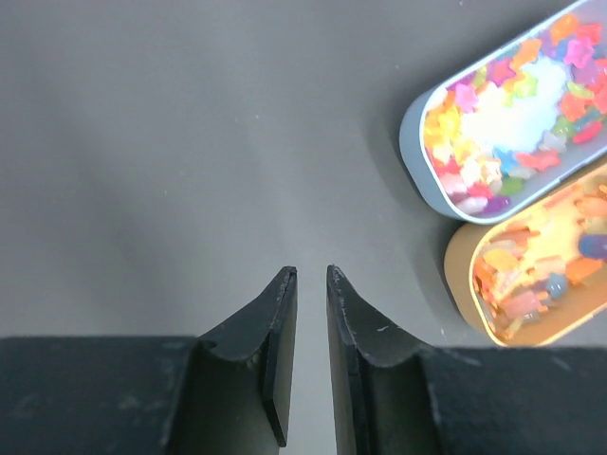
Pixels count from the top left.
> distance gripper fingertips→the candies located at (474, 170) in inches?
Around 7 inches to the candies located at (474, 170).
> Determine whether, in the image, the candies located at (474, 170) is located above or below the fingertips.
The candies located at (474, 170) appears above the fingertips in the image.
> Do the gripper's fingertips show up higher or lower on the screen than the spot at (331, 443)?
In the 2D image, the gripper's fingertips appear higher than the spot at (331, 443).
